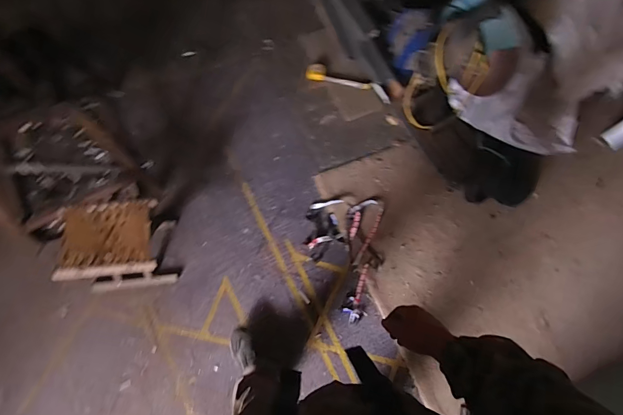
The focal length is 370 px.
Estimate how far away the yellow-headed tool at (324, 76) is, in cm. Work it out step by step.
Edge pixels: (305, 70), (388, 96)
Physical span across the view ≈ 39.4 cm
Apparent span = √((388 - 305)² + (96 - 70)²) = 87 px
Distance from the camera = focal length · physical span / apparent span = 370 · 39.4 / 87 = 167.6 cm
